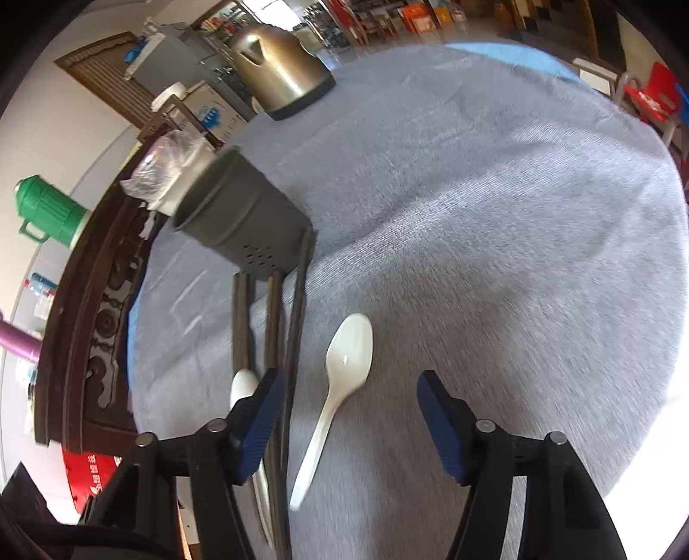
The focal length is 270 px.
- Point (555, 437) vs point (277, 206): is the first one nearer the camera? True or false?
- true
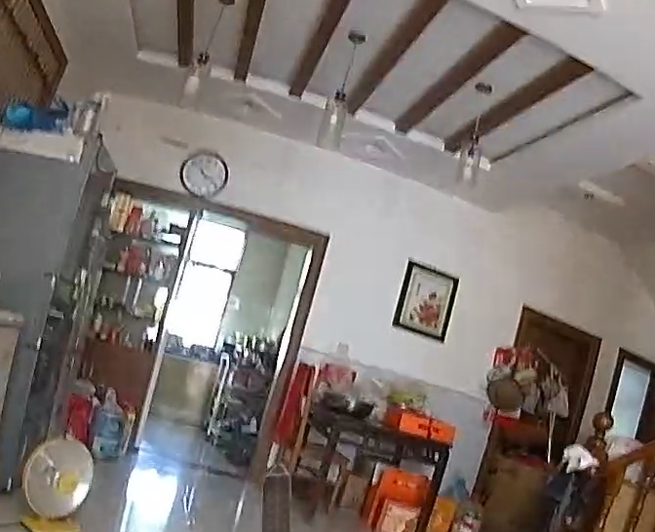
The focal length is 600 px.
- Point (44, 239) vs point (226, 278): is the first one nearer the camera? True or false?
- true
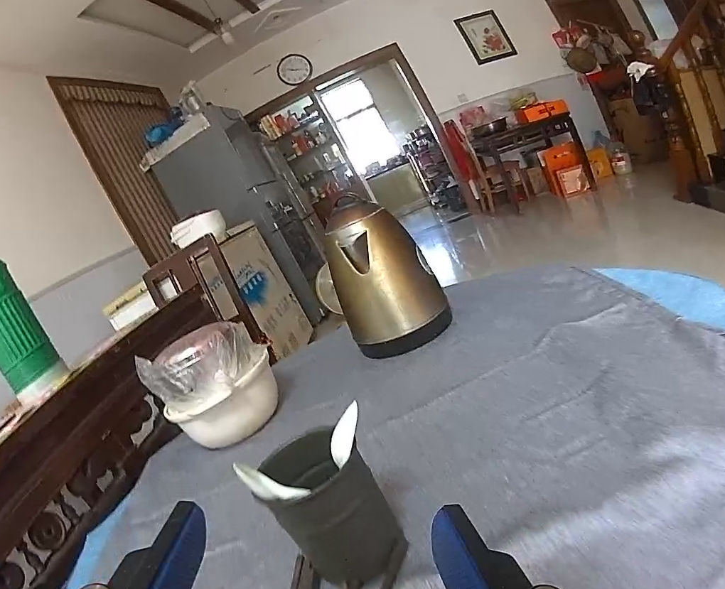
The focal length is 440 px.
- Point (564, 366) vs point (65, 330): is the first one nearer the camera? True or false?
- true
